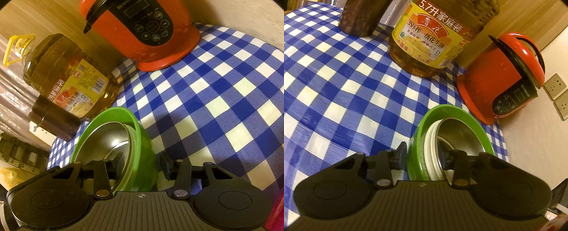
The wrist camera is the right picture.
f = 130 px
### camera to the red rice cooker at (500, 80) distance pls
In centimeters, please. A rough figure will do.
approximately 28 cm

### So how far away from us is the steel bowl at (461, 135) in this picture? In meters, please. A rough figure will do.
approximately 0.19 m

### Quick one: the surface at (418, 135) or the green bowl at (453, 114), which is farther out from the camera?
the green bowl at (453, 114)

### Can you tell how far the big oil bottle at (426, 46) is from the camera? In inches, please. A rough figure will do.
approximately 9 in

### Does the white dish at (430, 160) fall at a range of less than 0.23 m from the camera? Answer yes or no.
yes

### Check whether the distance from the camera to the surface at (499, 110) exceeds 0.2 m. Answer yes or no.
yes

